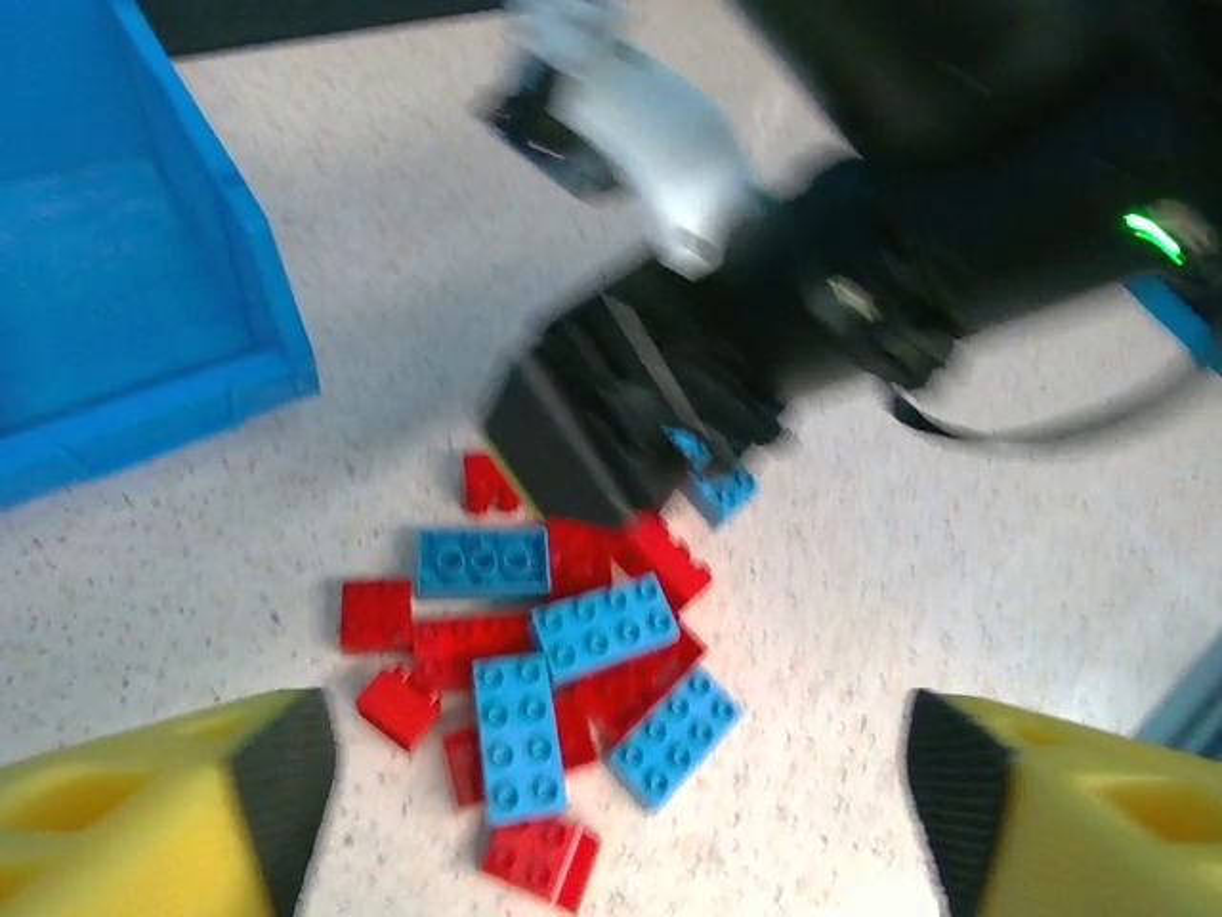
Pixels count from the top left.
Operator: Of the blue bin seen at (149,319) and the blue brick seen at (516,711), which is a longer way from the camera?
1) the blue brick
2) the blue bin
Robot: 2)
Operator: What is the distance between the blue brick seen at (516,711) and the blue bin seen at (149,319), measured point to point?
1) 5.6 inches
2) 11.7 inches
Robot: 2)
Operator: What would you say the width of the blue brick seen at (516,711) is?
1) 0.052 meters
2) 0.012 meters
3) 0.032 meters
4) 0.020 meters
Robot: 3)
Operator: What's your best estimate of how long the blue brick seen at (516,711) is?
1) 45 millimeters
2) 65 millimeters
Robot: 2)
